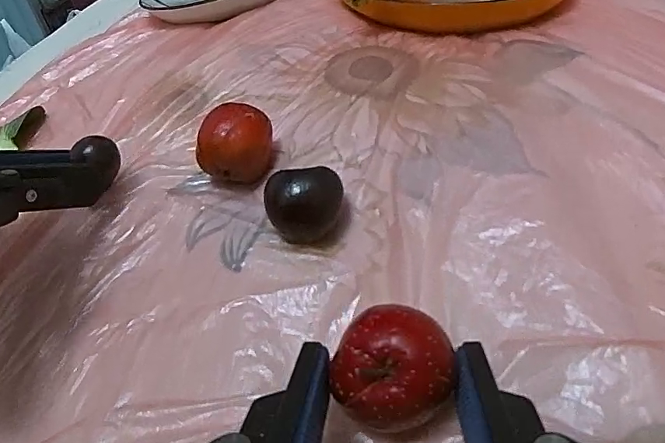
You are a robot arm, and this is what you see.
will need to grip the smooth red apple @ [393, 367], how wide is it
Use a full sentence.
The true width of the smooth red apple @ [393, 367] is 1.1in.
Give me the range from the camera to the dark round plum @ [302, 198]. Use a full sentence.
The dark round plum @ [302, 198] sits 6.5in from the camera.
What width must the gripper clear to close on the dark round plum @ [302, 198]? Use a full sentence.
From the image, the width of the dark round plum @ [302, 198] is estimated at 1.1in.
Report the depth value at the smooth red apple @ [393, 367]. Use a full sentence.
The camera is separated from the smooth red apple @ [393, 367] by 3.9in.
